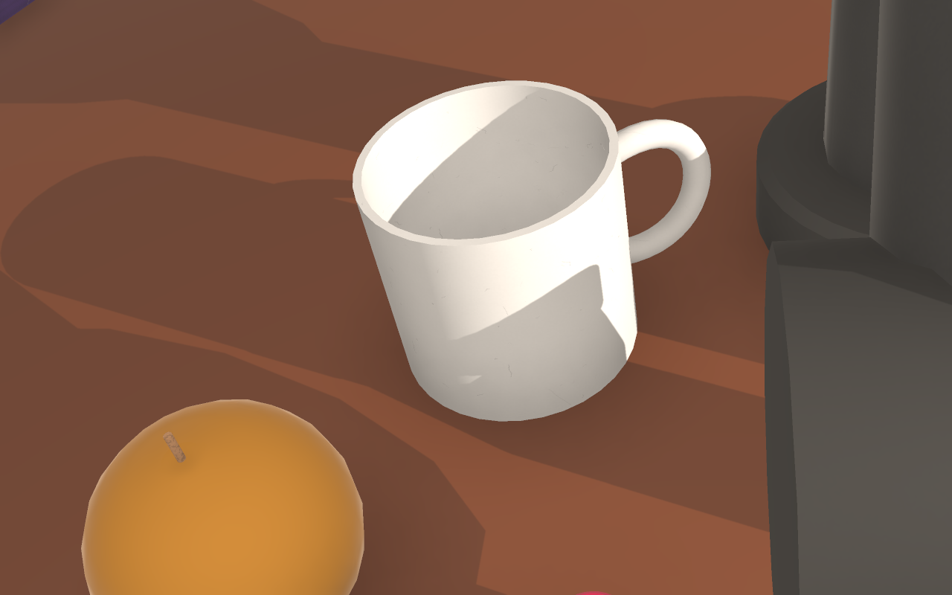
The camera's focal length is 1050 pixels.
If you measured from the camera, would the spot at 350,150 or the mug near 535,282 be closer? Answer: the mug near 535,282
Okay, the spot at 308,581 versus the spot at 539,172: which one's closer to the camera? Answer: the spot at 308,581
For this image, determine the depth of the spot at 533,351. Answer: 13.7 inches
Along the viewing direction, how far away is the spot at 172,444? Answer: 11.0 inches
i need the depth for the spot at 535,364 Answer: 13.9 inches
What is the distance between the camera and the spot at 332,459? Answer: 12.0 inches
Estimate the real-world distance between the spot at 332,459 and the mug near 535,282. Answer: 3.2 inches
